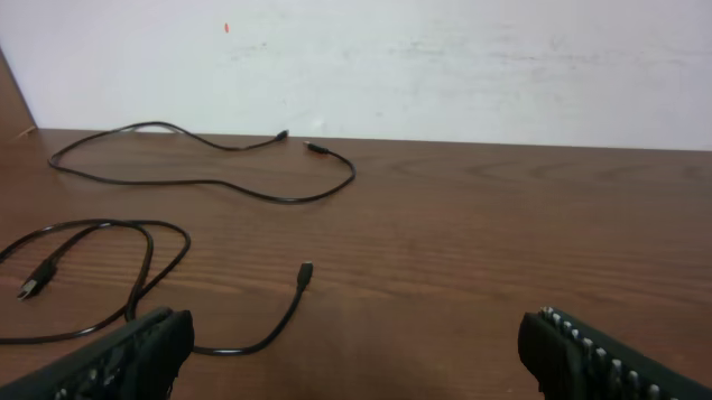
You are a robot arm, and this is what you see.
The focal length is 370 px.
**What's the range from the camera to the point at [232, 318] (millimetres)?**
It's about 299 millimetres away.

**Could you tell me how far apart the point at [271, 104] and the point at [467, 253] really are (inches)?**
My estimate is 15.5 inches.

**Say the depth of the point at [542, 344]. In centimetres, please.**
Somewhere near 8.4 centimetres.

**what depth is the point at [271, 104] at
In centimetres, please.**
That's 59.3 centimetres.

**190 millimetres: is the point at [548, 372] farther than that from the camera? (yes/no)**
No

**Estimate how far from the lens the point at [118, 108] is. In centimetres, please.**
The depth is 60.5 centimetres.

